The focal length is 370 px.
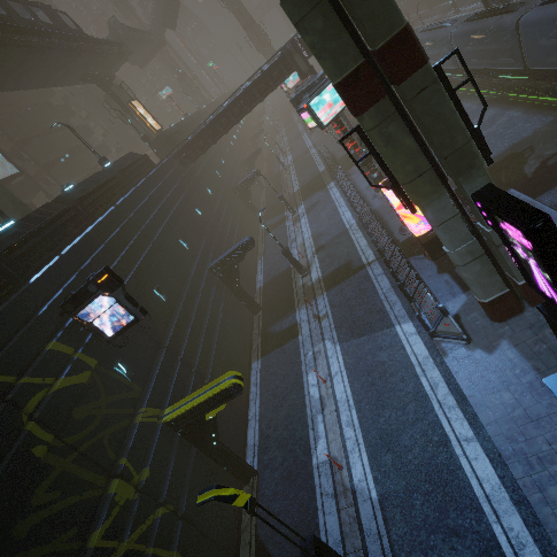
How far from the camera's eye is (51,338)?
12.0 m

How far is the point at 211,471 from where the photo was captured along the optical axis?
15.2m

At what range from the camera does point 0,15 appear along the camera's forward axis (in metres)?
21.1

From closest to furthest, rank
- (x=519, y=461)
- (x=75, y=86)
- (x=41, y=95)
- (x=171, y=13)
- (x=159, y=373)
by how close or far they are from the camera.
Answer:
(x=519, y=461) < (x=159, y=373) < (x=41, y=95) < (x=75, y=86) < (x=171, y=13)

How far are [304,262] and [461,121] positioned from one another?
57.0 ft

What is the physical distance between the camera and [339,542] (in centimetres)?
1218

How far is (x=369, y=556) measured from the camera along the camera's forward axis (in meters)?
11.4

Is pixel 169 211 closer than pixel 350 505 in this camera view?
No

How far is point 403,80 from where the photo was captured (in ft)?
32.3

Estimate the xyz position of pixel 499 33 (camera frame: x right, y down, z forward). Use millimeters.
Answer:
(13285, -14946, 23042)

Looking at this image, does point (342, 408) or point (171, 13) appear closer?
point (342, 408)

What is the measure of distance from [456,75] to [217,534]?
3473cm

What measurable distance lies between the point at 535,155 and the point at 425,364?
14.6m

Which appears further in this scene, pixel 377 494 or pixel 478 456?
pixel 377 494

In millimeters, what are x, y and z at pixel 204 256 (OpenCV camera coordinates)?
(-5171, -1564, 25033)

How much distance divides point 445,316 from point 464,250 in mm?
3282

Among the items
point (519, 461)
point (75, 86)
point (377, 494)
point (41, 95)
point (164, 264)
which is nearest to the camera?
point (519, 461)

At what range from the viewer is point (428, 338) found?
1559 cm

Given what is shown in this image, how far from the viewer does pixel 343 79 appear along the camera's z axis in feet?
32.1

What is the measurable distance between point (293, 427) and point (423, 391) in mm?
5823

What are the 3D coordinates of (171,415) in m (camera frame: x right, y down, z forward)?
(-4.10, 5.14, 13.86)

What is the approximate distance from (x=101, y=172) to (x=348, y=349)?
17844 mm

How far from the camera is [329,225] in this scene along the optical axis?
2928 centimetres
